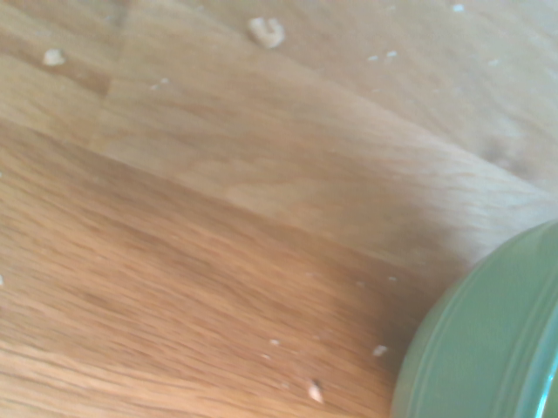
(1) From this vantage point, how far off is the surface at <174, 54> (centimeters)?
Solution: 14.6 cm
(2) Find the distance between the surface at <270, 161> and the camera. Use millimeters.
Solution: 156 mm
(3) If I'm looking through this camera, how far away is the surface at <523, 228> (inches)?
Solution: 7.9 in
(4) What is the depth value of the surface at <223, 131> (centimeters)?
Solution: 15.0 cm
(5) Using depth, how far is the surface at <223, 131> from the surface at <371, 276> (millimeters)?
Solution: 66 mm
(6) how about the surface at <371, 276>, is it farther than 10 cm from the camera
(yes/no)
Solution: Yes
